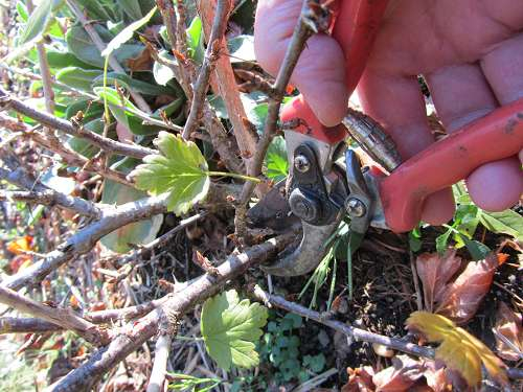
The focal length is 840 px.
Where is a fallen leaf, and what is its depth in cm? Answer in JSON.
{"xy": [457, 348], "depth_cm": 26.7}
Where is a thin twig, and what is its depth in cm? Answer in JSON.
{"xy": [415, 281], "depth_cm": 34.9}
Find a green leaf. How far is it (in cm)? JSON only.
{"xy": [175, 173], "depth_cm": 27.5}
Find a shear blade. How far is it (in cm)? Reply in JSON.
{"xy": [304, 251], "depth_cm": 32.8}
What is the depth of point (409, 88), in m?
0.33
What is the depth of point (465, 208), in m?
0.34
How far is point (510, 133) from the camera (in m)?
0.28
